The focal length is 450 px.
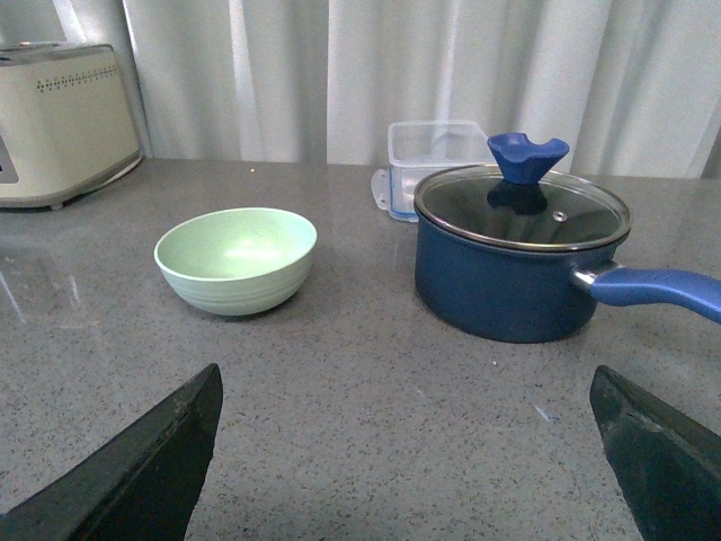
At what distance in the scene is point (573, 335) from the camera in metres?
0.370

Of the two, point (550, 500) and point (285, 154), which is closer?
point (550, 500)

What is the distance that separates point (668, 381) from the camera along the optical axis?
323 millimetres

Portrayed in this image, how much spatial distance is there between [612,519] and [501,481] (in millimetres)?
57

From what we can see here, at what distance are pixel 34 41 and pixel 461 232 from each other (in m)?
0.791

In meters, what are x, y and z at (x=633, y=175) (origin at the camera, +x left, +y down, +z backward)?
(-0.446, -0.165, -0.727)

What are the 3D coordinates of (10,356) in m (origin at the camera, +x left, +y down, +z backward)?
(0.274, 0.063, -0.347)

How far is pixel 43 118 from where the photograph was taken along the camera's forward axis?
550 millimetres

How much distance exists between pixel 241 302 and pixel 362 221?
24.9cm

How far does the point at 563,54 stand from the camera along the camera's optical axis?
24.93 inches

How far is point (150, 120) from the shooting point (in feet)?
2.471

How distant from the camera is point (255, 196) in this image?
0.639m

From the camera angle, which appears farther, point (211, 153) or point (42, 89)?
point (211, 153)

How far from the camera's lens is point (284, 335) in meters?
0.369

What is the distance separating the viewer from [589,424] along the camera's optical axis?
29.0 centimetres

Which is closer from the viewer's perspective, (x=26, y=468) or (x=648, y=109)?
(x=26, y=468)

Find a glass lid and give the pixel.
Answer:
(521, 207)

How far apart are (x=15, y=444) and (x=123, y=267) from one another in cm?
22.3
